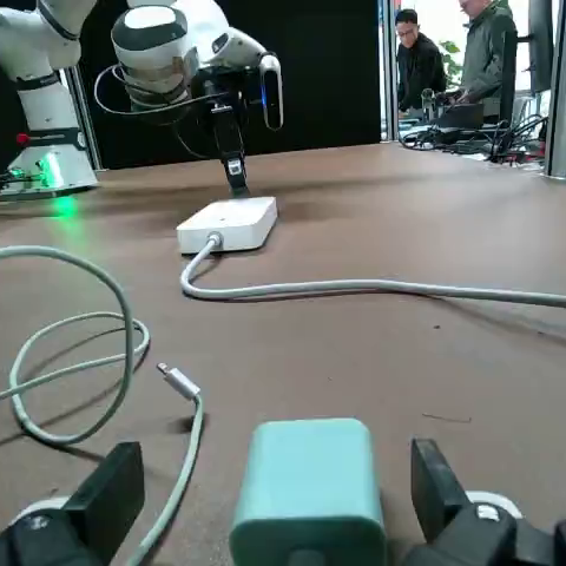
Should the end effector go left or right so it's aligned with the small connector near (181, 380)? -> Left.
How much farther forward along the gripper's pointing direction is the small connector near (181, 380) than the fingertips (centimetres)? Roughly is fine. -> 6 centimetres.
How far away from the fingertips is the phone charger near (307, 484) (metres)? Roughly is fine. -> 0.03 metres.
